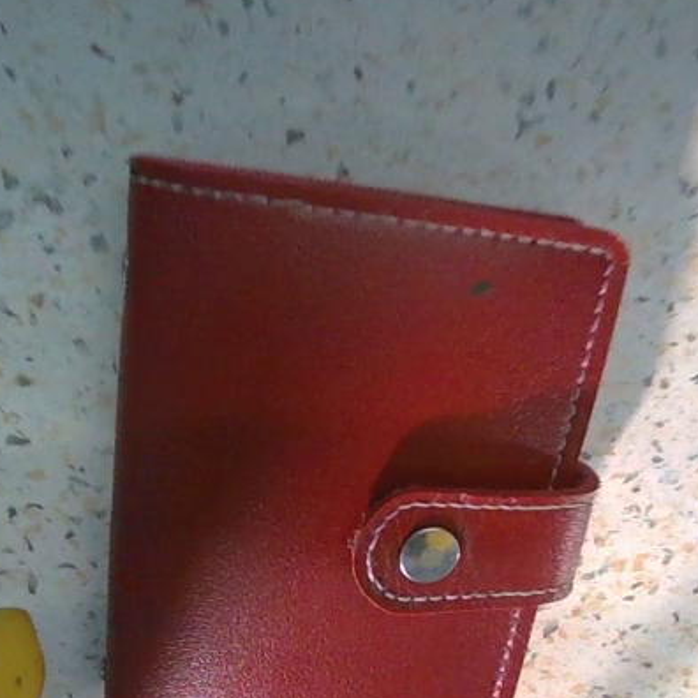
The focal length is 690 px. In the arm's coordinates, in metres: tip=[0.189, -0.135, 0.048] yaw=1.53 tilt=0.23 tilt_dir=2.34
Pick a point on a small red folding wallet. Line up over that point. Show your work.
Small red folding wallet: at (362, 367)
Where the gripper would land: (362, 587)
Error right in the image ≈ 0.002 m
Error up in the image ≈ 0.034 m
Image right, in the arm's axes = (cos(yaw), sin(yaw)) = (cos(1.53), sin(1.53)) = (0.041, 0.999)
Image up, in the arm's axes = (-sin(yaw), cos(yaw)) = (-0.999, 0.041)
Move = error right × image right + error up × image up = 0.002 × (0.041, 0.999) + 0.034 × (-0.999, 0.041) = (-0.034, 0.003) m
New position = tip + move = (0.189, -0.135) + (-0.034, 0.003) = (0.155, -0.132) m
Distance to move = √((-0.034)² + 0.003²) = 0.034 m
Lined up already (within 0.02 m)? 0.034 ≥ 0.02, so no
